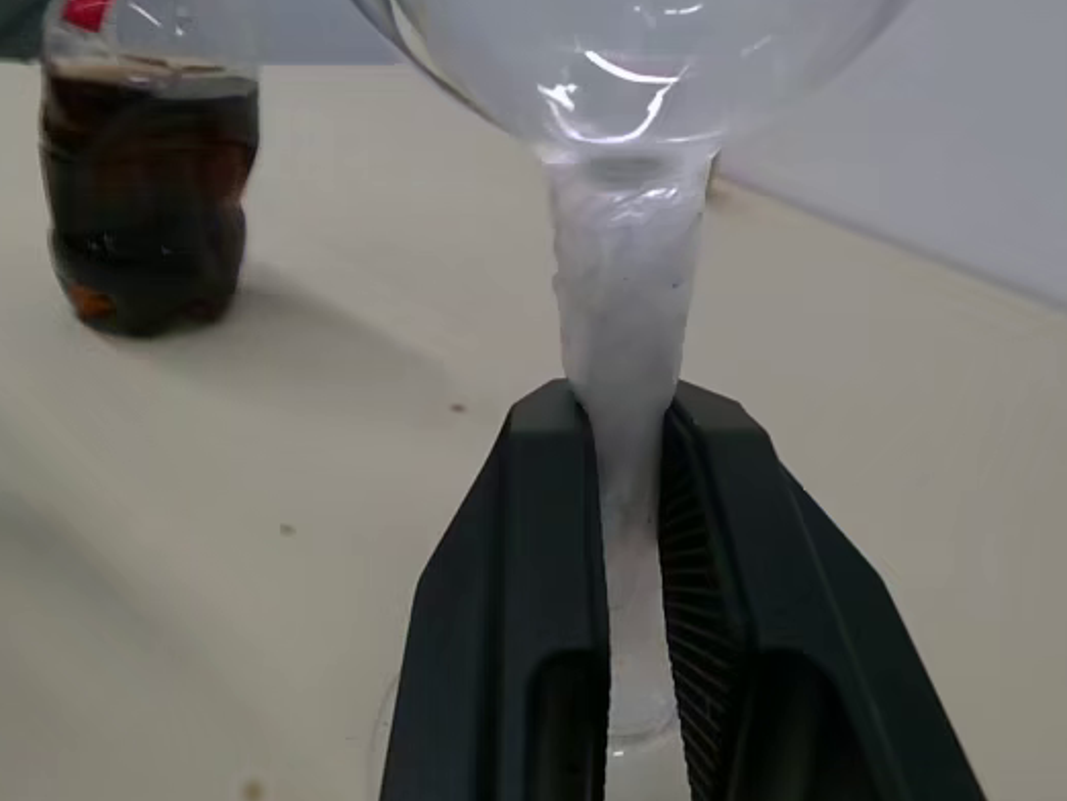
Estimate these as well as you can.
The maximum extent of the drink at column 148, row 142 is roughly 93 mm.
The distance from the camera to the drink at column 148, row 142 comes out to 256 mm.
